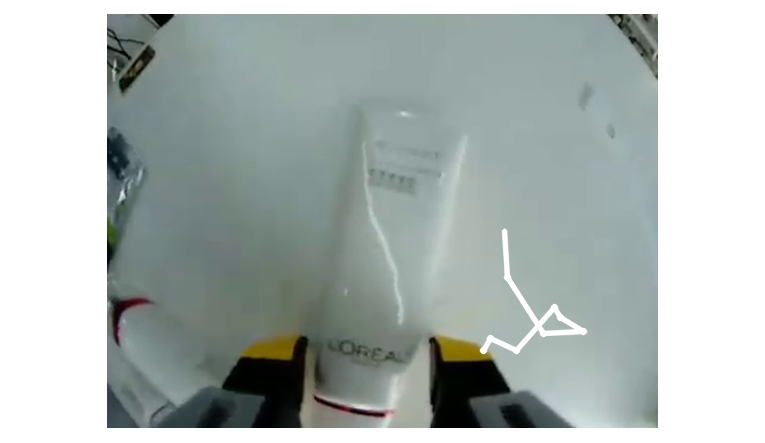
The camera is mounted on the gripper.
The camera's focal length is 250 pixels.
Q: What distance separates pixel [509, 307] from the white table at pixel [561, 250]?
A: 5.6 centimeters
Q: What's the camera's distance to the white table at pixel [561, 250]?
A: 13.2 centimeters
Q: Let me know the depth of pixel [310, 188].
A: 12.5 centimeters
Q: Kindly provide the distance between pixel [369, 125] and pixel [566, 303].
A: 17.5 centimeters
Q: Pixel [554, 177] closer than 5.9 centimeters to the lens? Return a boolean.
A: False
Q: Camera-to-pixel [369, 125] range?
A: 12.8 centimeters
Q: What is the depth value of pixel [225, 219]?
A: 12.0 centimeters
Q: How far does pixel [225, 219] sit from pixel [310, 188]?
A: 5.5 centimeters
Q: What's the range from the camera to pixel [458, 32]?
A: 14.7 centimeters
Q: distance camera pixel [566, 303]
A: 12.8 centimeters
